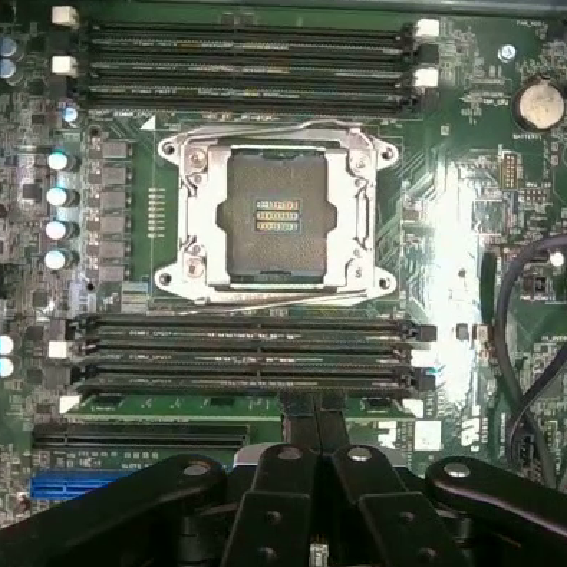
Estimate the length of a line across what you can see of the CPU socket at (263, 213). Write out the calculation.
Actual size ≈ 8.4 cm
Edge pixels: (178, 213), (373, 213)
Size in the image = 373 - 178 = 195 px
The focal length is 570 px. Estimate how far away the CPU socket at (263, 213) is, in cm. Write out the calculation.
Depth = focal length · actual size / size in the image = 570 · 8.4 / 195 = 24.6 cm
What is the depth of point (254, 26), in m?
0.242
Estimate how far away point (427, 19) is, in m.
0.231
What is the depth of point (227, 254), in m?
0.242
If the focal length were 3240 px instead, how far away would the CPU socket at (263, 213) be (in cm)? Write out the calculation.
Depth = focal length · actual size / size in the image = 3240 · 8.4 / 195 = 139.6 cm
